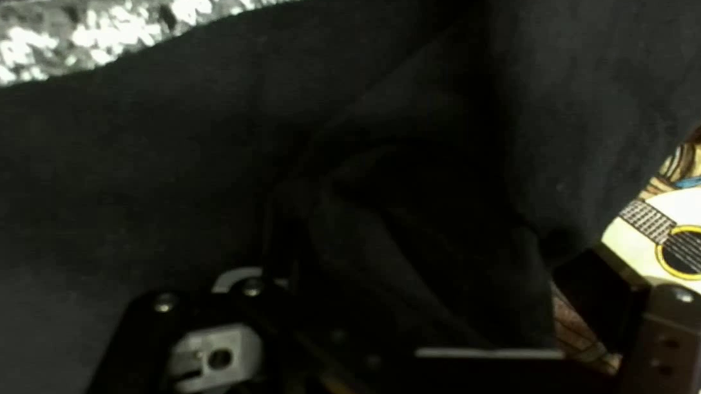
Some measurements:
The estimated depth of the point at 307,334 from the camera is 8.9 cm.
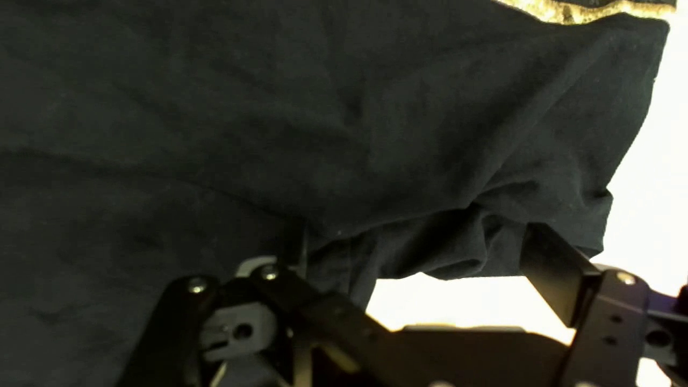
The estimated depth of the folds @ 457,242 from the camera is 19.7 cm.
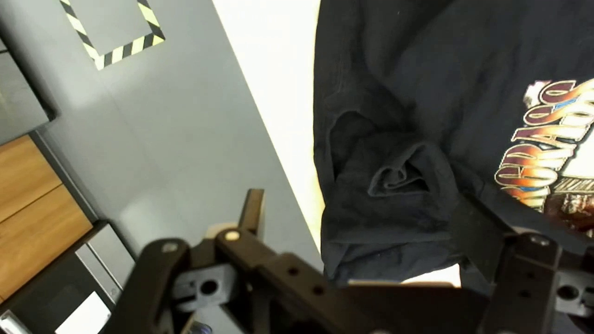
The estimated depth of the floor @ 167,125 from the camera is 172.0 cm.
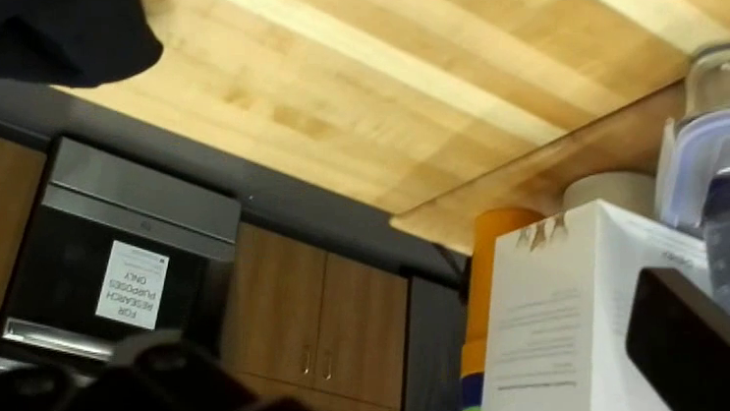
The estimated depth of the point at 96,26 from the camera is 42.0 cm.
